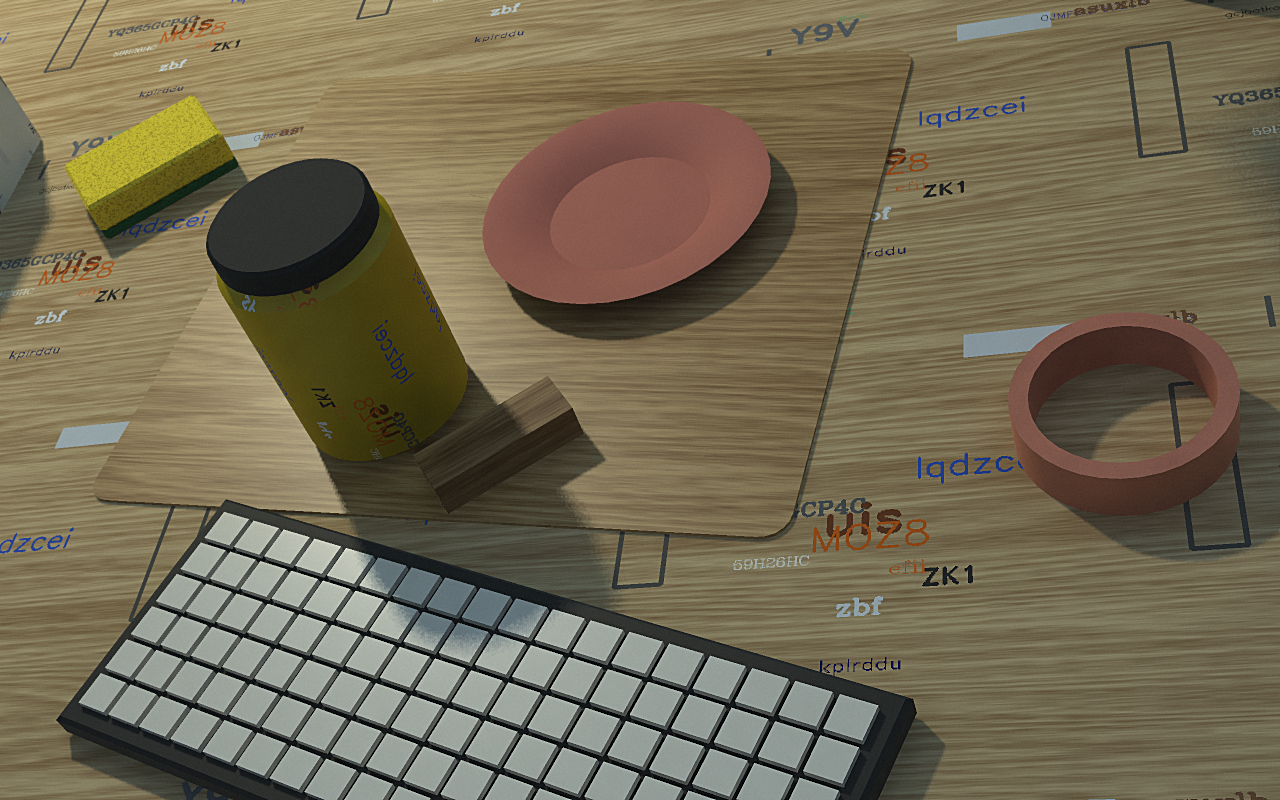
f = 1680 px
Query: The keyboard at (454,687) further away than the sponge at (150,166)? Answer yes or no.
Result: No.
Query: What depth does the camera see the plate at (626,202) at?
Result: 35.3 in.
Query: From the viewpoint of this shot, is the spot at (237,536) under 70 in away? Answer yes or no.
Result: Yes.
Query: The spot at (452,729) further away than the spot at (674,238)? Answer yes or no.
Result: No.
Query: What's the depth of the block at (498,444) in this frame?
Result: 30.6 in.
Query: Say which is nearer to the lens: the spot at (438,570) or the spot at (650,191).
Result: The spot at (438,570).
Query: What depth would a depth sensor at the camera report for the spot at (163,683)?
Result: 29.0 in.
